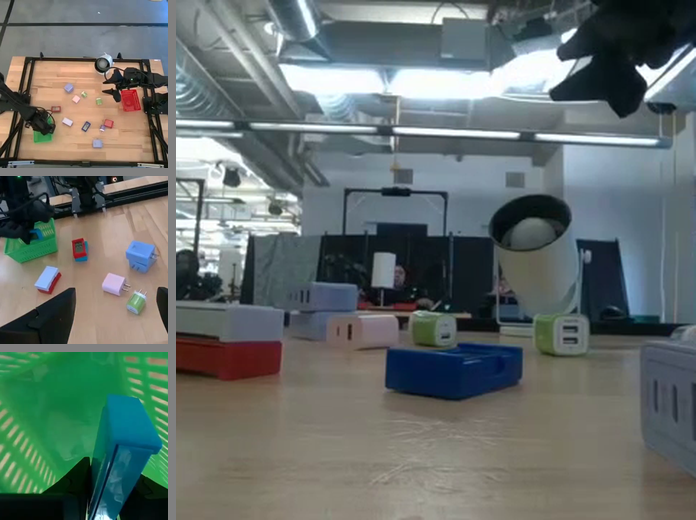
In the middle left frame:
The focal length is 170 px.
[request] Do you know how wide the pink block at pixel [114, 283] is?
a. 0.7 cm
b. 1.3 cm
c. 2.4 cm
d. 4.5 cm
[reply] d.
